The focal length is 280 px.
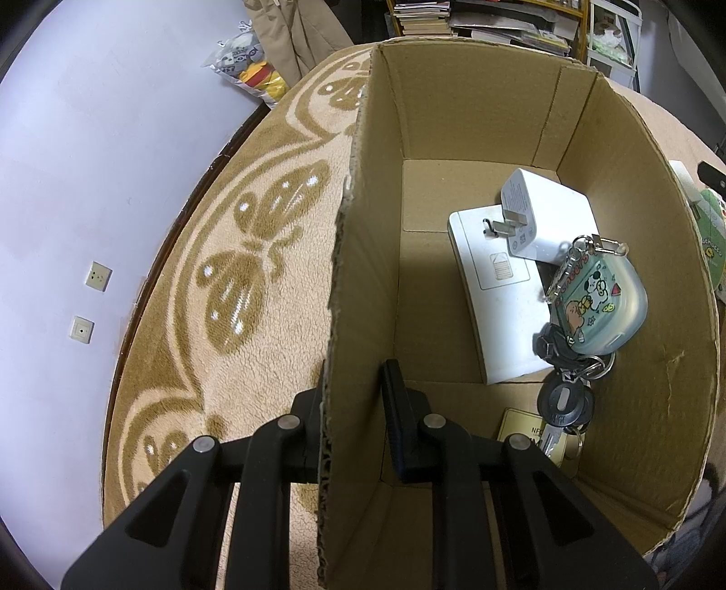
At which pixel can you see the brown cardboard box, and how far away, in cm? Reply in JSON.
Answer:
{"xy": [476, 114], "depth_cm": 14.5}

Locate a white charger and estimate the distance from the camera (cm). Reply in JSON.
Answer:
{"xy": [544, 218], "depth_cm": 12.2}

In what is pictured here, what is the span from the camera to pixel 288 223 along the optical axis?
234 millimetres

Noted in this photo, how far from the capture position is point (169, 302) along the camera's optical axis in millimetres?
260

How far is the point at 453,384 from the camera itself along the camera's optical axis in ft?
0.497

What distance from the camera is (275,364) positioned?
0.192m

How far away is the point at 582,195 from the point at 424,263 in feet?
0.400

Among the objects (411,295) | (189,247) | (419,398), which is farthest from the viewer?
(189,247)

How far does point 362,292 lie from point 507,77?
15.7 cm

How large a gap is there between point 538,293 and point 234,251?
25.2cm

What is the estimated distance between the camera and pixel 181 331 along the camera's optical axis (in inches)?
9.43

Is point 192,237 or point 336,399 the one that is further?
point 192,237

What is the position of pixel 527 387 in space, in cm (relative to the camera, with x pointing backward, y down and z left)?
(-13.9, 5.4, -10.0)

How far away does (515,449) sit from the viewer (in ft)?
0.198

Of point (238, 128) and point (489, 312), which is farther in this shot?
point (238, 128)

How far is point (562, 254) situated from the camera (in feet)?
0.414

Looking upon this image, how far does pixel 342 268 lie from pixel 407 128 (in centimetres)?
15.2

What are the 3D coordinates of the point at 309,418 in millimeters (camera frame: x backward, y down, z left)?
(-82, 39, 16)

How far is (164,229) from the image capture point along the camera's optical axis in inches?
33.16
